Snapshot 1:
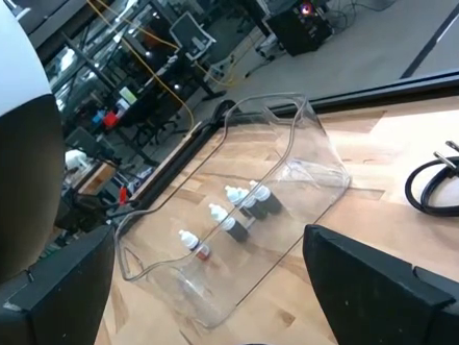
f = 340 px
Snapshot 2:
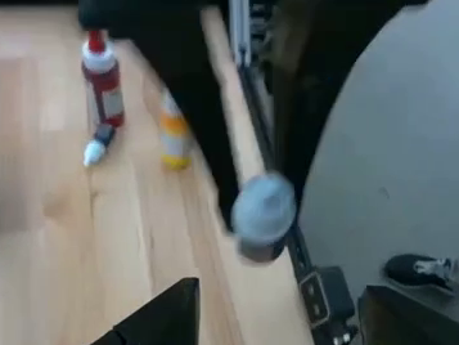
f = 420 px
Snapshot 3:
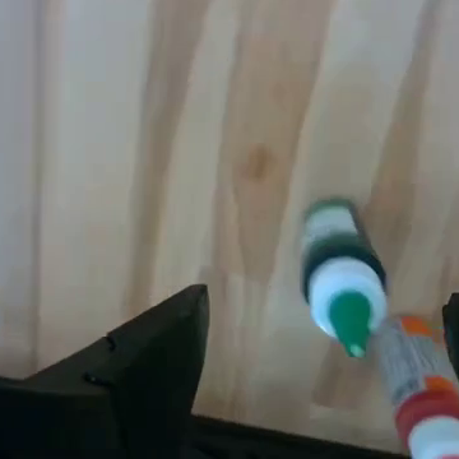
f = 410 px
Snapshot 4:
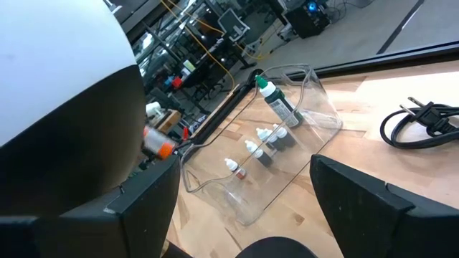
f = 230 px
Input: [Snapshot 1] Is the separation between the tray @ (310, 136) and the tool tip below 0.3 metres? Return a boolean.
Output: False
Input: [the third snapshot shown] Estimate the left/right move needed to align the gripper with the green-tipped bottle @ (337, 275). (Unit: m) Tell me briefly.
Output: About 0.006 metres right.
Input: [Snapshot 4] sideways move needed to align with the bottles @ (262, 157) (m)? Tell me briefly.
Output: Roughly 0.039 metres right.
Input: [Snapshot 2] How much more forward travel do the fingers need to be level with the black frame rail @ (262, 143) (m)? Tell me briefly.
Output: The black frame rail @ (262, 143): 0.389 metres.
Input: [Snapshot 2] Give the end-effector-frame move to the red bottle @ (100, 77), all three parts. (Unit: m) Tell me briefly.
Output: I'd say 0.147 metres left, 0.053 metres up and 0.312 metres forward.
